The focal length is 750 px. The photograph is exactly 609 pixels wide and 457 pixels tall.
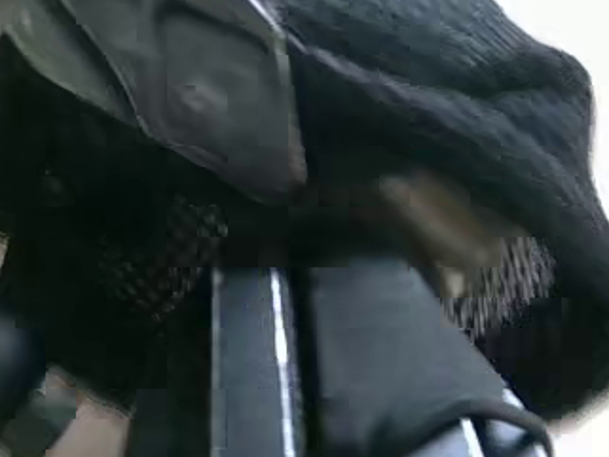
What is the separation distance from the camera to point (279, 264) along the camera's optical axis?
77mm

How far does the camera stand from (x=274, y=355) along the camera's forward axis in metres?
0.064

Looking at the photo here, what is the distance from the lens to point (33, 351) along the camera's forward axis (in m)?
0.082

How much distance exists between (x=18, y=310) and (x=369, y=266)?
0.041 metres

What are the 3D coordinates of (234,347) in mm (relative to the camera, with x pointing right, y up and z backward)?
(-6, -10, -65)

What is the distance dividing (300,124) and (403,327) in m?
0.028

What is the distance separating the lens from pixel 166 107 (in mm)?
77

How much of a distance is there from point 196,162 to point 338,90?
0.018 meters

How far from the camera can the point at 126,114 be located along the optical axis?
77mm

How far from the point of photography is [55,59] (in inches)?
2.85

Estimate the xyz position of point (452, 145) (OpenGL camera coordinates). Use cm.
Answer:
(1.7, 1.0, -8.7)

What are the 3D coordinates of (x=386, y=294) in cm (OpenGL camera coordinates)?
(0.7, -0.6, -7.2)

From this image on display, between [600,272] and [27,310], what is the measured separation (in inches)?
2.73

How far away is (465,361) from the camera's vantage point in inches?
2.56

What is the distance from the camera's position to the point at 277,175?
8.2 cm

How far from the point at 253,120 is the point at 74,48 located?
0.065 ft

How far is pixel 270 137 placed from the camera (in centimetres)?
8.0
